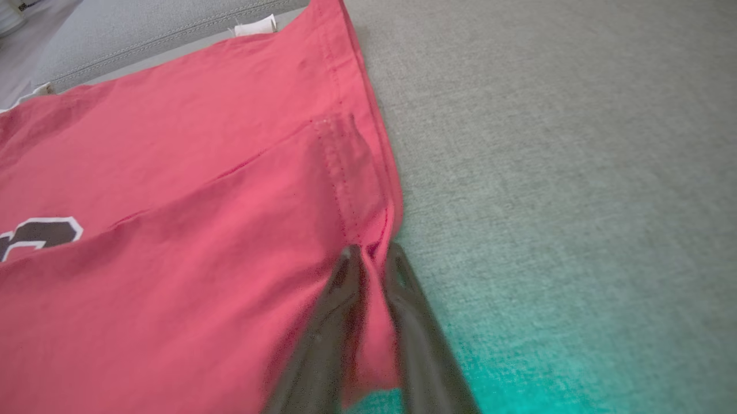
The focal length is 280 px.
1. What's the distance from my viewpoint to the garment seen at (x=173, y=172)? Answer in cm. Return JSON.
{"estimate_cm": 13.1}
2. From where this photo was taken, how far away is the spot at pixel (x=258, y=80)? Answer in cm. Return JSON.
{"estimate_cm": 16.0}
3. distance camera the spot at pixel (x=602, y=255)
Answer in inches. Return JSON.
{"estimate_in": 3.6}
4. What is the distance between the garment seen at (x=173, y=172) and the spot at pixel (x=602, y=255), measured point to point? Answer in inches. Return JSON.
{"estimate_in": 6.9}
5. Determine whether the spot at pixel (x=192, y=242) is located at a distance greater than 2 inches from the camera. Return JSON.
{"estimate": true}
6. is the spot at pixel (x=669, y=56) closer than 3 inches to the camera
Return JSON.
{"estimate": false}
